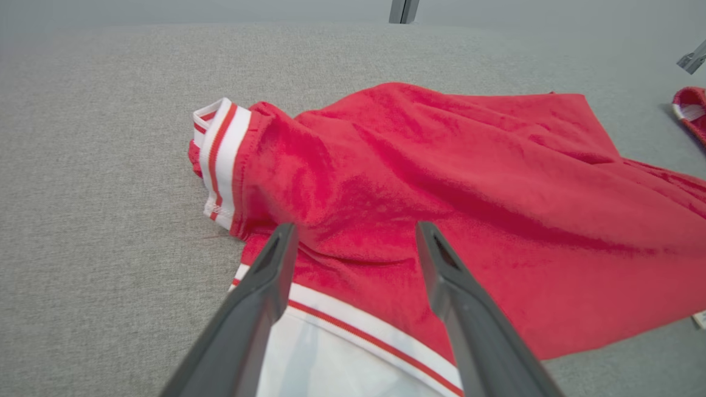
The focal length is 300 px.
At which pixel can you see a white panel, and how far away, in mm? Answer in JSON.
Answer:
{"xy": [340, 372], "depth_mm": 149}

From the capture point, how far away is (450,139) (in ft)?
0.708

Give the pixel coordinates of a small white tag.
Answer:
[704,319]

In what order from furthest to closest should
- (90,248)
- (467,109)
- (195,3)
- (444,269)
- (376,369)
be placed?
(195,3) > (467,109) > (90,248) > (376,369) > (444,269)

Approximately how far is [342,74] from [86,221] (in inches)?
9.09

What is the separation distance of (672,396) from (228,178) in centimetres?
29.8

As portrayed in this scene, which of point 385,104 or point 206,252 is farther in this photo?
point 385,104

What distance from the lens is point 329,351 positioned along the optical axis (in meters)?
0.153

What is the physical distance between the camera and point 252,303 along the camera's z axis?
73mm

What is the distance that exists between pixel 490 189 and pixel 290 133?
0.125m

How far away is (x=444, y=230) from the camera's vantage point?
0.193m

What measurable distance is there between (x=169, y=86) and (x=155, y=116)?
0.040m

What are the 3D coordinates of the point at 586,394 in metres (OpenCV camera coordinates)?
(0.139, 0.117, 0.171)

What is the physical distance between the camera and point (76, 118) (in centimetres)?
23.1

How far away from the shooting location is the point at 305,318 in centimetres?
15.8

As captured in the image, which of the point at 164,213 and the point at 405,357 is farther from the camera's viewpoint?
the point at 164,213

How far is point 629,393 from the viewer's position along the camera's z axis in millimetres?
173

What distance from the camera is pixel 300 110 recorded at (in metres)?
0.252

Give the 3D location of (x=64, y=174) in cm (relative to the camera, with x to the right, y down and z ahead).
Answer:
(-19.4, -1.6, 20.1)
